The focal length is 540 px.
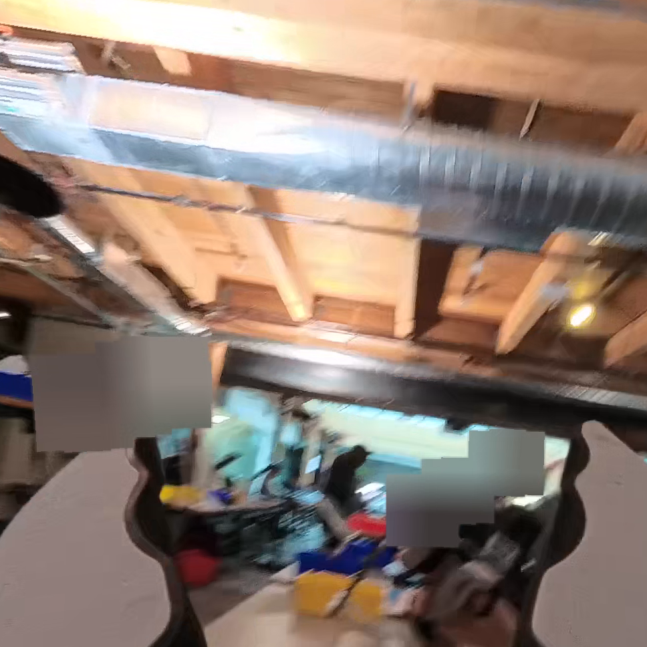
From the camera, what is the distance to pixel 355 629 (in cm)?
143.3

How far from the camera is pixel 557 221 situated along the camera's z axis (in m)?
2.749

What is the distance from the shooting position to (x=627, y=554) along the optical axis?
7.4 cm

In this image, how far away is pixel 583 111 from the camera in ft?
10.569

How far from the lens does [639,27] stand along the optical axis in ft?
7.540

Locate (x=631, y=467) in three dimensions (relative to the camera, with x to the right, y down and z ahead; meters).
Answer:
(0.059, 0.028, 0.095)

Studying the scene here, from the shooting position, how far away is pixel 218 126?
291.5 cm

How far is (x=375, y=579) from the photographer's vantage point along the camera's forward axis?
7.321 ft

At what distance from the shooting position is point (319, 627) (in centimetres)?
141.6

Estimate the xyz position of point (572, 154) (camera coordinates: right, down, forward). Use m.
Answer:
(1.147, -0.717, 2.603)

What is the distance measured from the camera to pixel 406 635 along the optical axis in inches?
58.16
